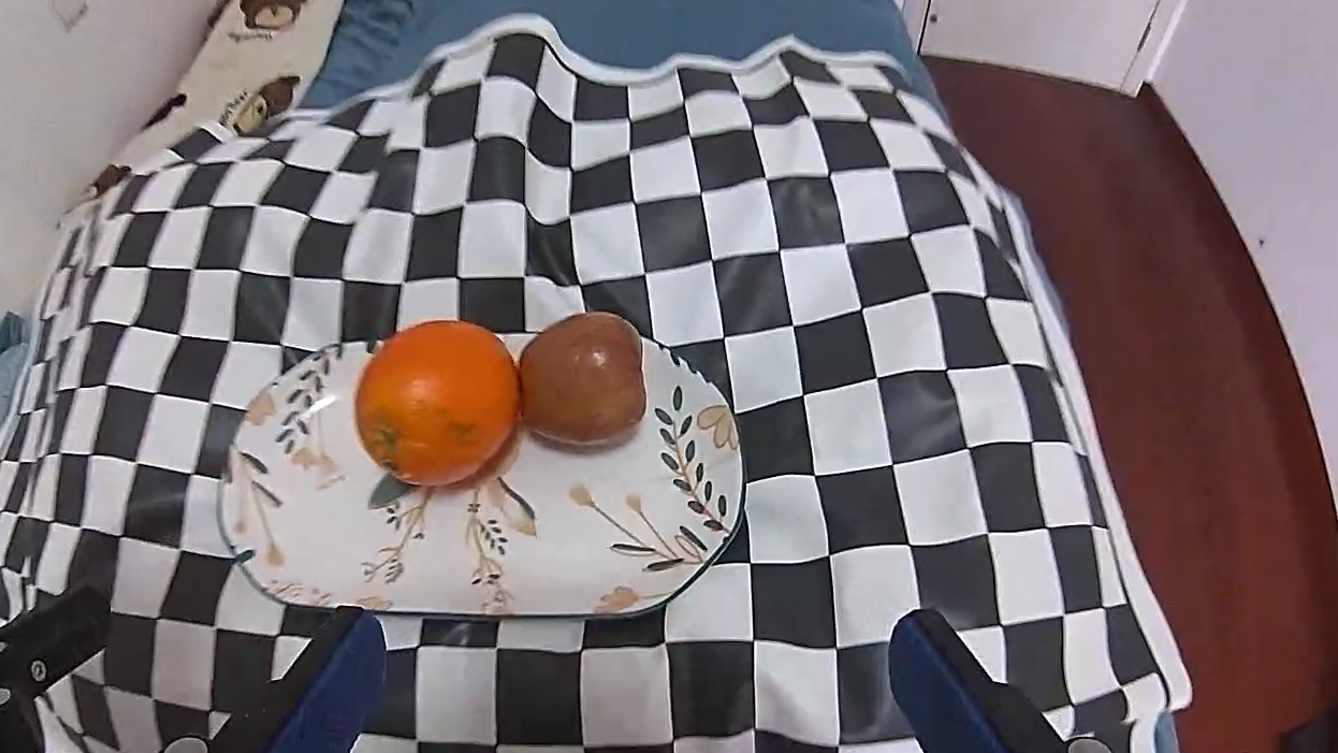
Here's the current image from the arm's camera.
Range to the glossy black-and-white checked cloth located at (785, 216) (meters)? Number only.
0.337
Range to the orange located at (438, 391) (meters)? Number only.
0.270
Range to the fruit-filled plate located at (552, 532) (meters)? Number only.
0.307
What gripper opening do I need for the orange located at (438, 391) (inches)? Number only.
2.9
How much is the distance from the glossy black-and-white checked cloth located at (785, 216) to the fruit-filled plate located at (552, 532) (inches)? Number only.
8.0
